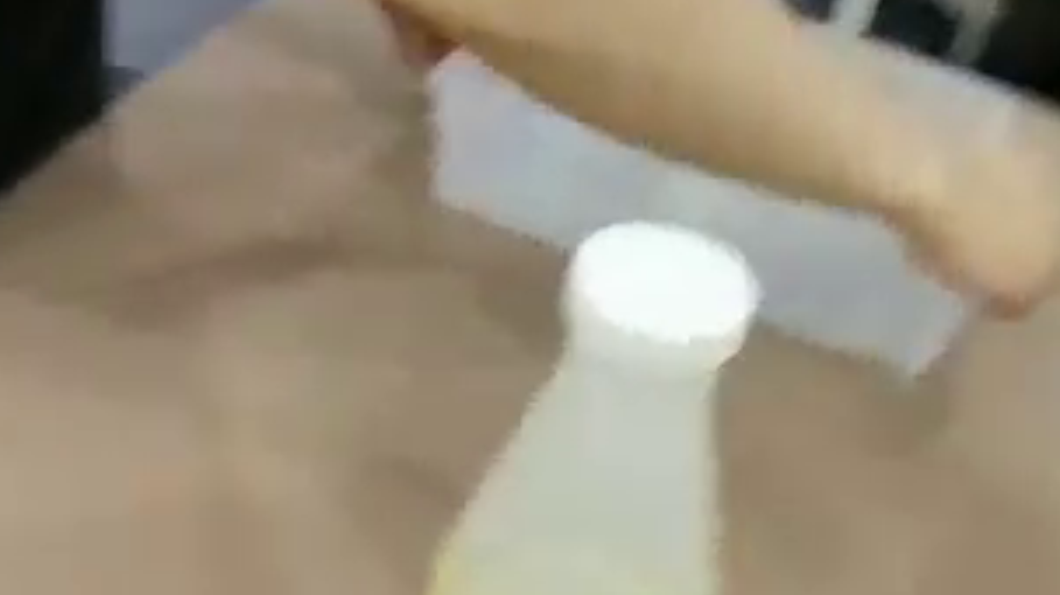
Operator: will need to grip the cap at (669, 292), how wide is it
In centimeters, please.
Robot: About 5.2 cm.
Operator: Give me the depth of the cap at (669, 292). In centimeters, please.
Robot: Roughly 35.1 cm.
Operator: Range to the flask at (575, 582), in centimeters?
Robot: Roughly 39.4 cm.
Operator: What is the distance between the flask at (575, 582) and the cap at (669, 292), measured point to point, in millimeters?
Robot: About 102 mm apart.
